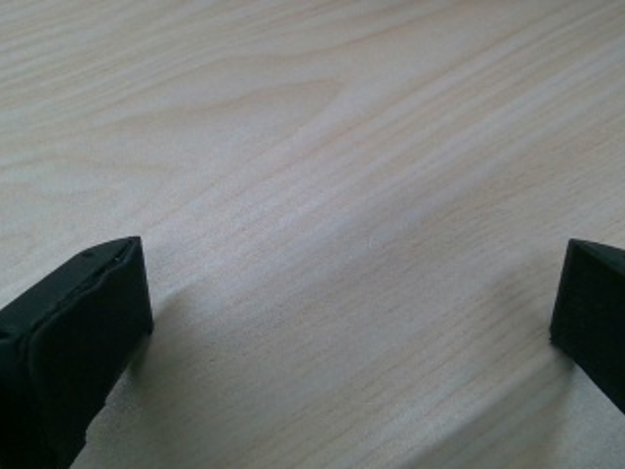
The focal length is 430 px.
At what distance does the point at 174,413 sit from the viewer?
0.294ft

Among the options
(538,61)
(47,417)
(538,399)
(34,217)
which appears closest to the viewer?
(47,417)

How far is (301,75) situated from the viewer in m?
0.13

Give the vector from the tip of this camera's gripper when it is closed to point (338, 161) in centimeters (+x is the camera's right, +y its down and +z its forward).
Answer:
(-0.2, -2.8, 0.4)

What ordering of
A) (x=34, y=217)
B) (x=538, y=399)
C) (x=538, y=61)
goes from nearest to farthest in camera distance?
(x=538, y=399) → (x=34, y=217) → (x=538, y=61)

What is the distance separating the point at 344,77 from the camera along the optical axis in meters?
0.13

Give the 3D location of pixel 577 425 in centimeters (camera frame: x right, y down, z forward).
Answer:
(5.5, 4.0, 8.8)

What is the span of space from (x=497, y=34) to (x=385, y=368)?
0.379 ft

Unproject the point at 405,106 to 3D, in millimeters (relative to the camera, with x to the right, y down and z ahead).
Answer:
(28, -38, 126)

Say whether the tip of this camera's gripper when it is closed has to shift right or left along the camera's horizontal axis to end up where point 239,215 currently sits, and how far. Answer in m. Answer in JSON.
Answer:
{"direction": "left", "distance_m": 0.029}

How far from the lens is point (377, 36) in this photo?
0.14 metres

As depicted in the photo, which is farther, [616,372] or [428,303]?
[428,303]

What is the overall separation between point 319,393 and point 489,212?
0.206ft

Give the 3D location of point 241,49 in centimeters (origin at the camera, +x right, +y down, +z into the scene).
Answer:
(-2.3, -6.0, 13.7)

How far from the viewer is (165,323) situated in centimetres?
9.8

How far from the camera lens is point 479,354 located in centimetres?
9.4

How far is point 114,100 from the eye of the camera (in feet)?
0.42

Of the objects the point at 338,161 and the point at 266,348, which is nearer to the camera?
the point at 266,348

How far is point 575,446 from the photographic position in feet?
0.28

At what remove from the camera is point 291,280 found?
102mm

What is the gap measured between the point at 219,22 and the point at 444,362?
12.7 centimetres

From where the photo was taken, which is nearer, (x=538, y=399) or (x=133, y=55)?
(x=538, y=399)

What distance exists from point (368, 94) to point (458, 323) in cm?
7.2

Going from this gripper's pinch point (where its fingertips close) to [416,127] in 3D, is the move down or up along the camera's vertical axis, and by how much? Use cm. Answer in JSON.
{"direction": "up", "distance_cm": 3.8}

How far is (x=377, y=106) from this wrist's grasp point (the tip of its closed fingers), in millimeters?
48

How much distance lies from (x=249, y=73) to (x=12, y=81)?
74mm

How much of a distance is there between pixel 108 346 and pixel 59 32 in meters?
0.12
